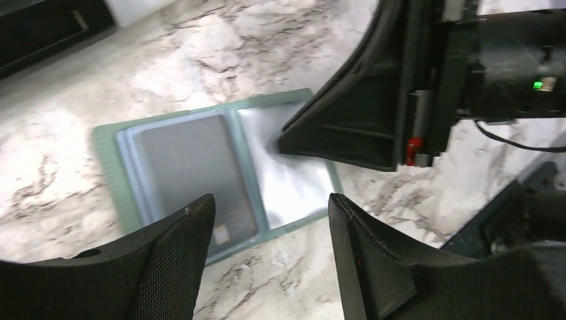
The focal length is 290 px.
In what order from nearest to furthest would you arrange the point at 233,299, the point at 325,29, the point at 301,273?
the point at 233,299
the point at 301,273
the point at 325,29

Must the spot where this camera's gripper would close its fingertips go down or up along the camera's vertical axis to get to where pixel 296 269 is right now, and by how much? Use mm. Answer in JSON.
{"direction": "down", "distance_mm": 64}

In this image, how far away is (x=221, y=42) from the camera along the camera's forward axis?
210mm

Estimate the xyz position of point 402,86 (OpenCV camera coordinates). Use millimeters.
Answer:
(60, -40, 148)

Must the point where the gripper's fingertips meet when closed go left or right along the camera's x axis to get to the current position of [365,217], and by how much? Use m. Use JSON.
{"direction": "right", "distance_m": 0.037}

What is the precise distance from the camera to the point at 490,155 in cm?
35.5

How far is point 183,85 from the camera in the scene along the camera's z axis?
196 mm

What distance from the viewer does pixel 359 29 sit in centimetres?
27.1

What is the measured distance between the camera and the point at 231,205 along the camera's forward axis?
0.674ft

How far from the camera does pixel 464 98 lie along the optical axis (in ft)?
0.487

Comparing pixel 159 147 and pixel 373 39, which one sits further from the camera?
pixel 159 147

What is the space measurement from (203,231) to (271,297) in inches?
4.60

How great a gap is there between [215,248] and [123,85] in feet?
0.398

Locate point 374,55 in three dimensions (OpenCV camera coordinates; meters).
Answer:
(0.044, -0.055, 0.145)

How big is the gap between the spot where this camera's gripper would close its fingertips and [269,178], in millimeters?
71

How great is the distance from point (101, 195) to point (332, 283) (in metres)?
0.182

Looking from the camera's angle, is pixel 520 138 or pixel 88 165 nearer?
pixel 88 165

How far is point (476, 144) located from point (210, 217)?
0.340m

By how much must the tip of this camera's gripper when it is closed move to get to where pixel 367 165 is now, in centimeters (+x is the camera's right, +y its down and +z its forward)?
(5.9, -1.7, 3.3)

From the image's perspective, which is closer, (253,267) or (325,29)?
(253,267)

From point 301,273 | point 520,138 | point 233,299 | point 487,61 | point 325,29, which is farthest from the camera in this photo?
point 520,138

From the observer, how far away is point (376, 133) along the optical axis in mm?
171

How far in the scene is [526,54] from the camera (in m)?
0.136

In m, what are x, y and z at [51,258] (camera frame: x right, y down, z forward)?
(-0.130, 0.052, 0.158)

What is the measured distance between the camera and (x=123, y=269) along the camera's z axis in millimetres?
63

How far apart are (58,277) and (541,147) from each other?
55.1cm

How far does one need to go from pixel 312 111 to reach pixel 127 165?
0.119 m
